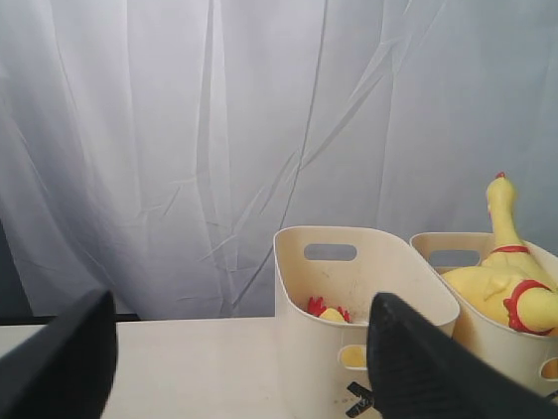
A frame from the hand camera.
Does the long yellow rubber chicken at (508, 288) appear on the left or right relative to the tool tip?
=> right
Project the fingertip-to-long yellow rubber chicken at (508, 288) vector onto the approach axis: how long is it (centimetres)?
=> 31.0
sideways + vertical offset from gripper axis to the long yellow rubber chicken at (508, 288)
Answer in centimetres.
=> 25.6 right, then 17.8 down
